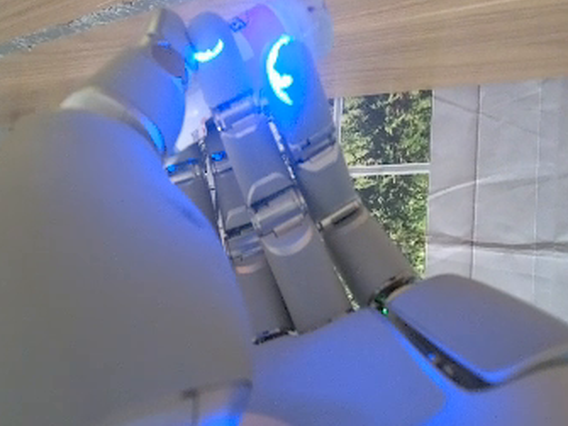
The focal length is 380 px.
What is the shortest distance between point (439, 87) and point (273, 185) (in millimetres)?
398

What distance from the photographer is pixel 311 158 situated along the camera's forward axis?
0.394ft

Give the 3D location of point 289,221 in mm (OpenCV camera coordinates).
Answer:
(1, 3, 113)

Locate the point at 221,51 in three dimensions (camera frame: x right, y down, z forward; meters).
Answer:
(-0.020, -0.045, 0.119)

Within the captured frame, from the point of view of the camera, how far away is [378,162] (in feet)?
1.591

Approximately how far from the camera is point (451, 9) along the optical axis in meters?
0.301

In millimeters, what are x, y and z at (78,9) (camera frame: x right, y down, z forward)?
(-178, -160, 326)

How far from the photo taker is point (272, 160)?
0.386 feet

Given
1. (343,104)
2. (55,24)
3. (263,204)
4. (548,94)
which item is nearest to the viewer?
(263,204)

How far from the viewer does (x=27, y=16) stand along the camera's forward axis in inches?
13.49

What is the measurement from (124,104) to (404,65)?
0.370 meters

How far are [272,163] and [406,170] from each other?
1.258ft

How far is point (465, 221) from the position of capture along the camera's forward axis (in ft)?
1.434

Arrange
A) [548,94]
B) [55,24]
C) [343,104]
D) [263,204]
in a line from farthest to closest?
[343,104] → [548,94] → [55,24] → [263,204]

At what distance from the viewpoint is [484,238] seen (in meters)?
0.427

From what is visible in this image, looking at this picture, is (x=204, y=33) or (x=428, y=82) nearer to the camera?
(x=204, y=33)

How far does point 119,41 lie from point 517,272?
462mm

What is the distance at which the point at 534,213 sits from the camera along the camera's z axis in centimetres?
41.1

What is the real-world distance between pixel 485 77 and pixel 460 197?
11.6 centimetres

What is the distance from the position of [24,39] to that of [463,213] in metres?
0.500

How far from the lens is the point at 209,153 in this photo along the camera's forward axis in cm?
12.8

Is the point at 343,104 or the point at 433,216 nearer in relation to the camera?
the point at 433,216

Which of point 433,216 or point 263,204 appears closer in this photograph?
point 263,204
